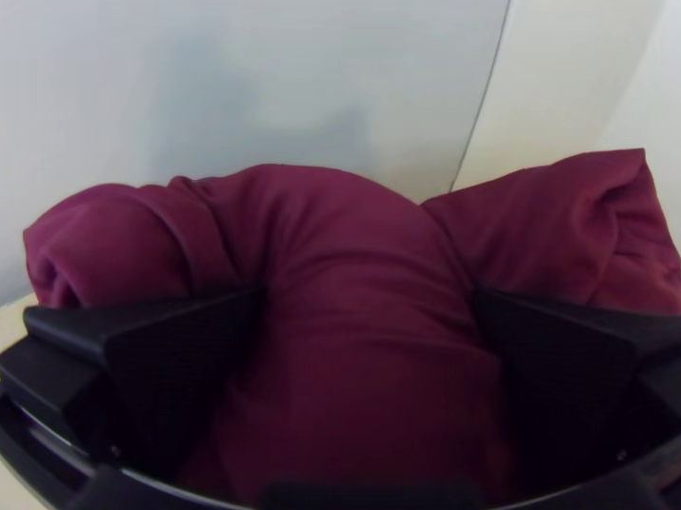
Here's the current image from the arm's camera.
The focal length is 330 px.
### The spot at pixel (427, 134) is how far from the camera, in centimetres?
49.7 centimetres

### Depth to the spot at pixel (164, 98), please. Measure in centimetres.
26.5 centimetres

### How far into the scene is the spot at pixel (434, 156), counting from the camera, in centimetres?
55.4 centimetres

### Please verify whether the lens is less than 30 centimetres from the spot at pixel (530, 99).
no

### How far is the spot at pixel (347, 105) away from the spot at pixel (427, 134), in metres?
0.176 metres

